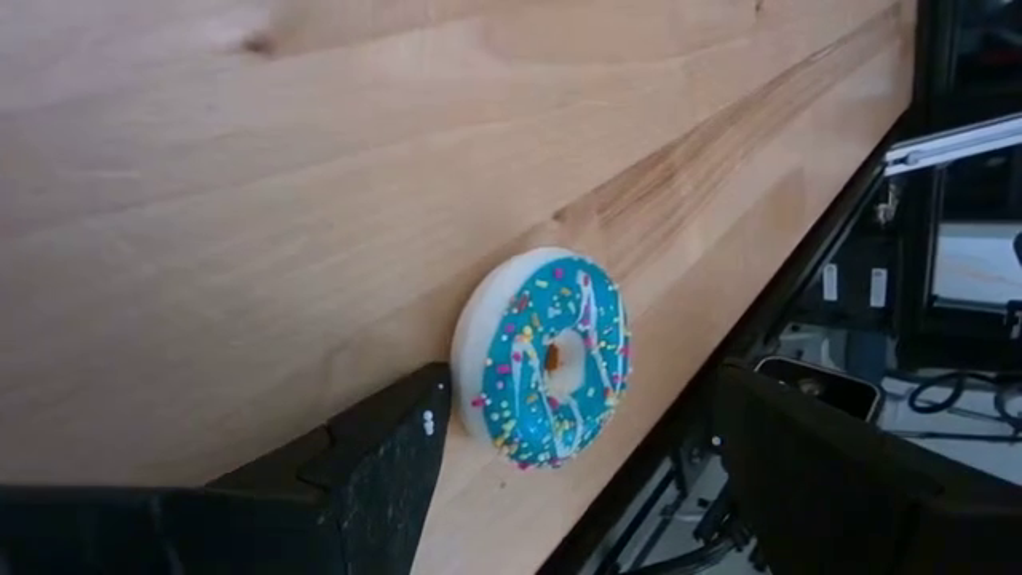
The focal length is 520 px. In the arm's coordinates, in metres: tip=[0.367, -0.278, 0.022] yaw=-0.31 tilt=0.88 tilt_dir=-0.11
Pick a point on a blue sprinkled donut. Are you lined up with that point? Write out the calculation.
Blue sprinkled donut: at (540, 364)
Going straight down, the gripper lands at: (563, 383)
Offset right in the picture: about -0.008 m
Offset up in the picture: about 0.007 m
Picture right, in the arm's axes = (cos(yaw), sin(yaw)) = (cos(-0.31), sin(-0.31)) = (0.952, -0.305)
Picture up, in the arm's axes = (-sin(yaw), cos(yaw)) = (0.305, 0.952)
Move = offset right * picture right + offset up * picture up = -0.008 * (0.952, -0.305) + 0.007 * (0.305, 0.952) = (-0.005, 0.009) m
Goal = tip + move = (0.367, -0.278) + (-0.005, 0.009) = (0.362, -0.269) m
Length of the move = sqrt((-0.005)^2 + 0.009^2) = 0.010 m
Lined up (within 0.02 m)? 0.010 < 0.02, so yes
